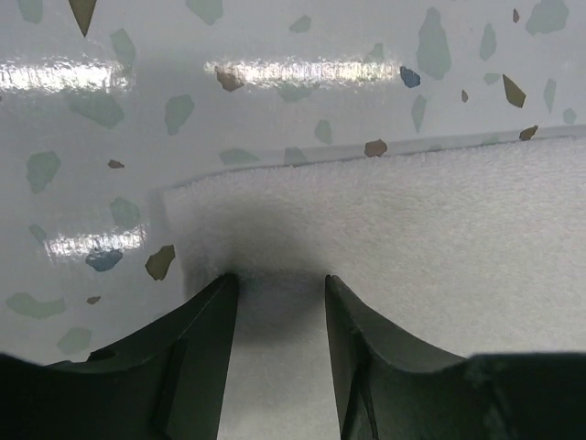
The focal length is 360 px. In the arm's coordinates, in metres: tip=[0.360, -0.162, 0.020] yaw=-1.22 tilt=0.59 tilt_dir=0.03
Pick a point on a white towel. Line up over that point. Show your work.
White towel: pixel (461, 243)
Where the gripper would land: (275, 273)
Offset right in the image: about 0.094 m
Offset up in the image: about 0.007 m
Image right, in the arm's axes = (cos(yaw), sin(yaw)) = (cos(-1.22), sin(-1.22)) = (0.344, -0.939)
Image up, in the arm's axes = (-sin(yaw), cos(yaw)) = (0.939, 0.344)
Move = offset right * image right + offset up * image up = 0.094 * (0.344, -0.939) + 0.007 * (0.939, 0.344) = (0.039, -0.086) m
Target = tip + move = (0.360, -0.162) + (0.039, -0.086) = (0.399, -0.248) m
Distance to move = sqrt(0.039^2 + (-0.086)^2) = 0.094 m
Lined up before the move (within 0.02 m)? 0.094 >= 0.02, so no
